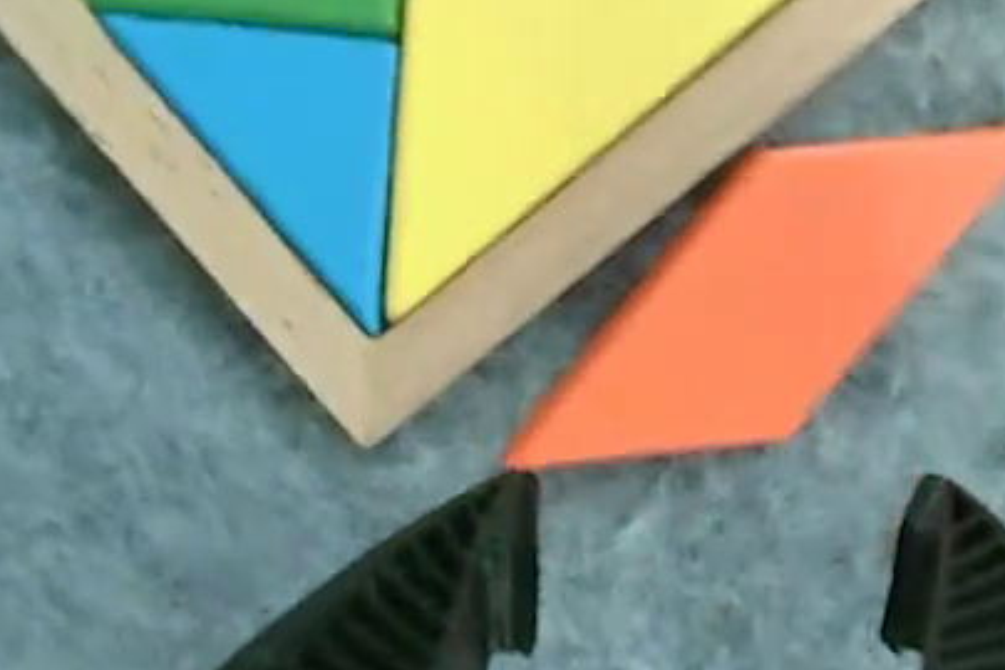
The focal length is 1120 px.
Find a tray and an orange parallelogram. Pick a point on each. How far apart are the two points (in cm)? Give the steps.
Tray: at (785, 70), depth ≈ 13.0 cm
Orange parallelogram: at (777, 299), depth ≈ 13.1 cm
Difference in the image plane ≈ 2.6 cm
Depth difference = 13.1 - 13.0 = 0.1 cm
Straight-line distance = √(difference in the image plane² + depth difference²) = √(2.6² + 0.1²) = 2.6 cm
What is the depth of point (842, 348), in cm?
13.2
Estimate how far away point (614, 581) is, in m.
0.141
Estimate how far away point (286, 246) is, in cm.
12.9
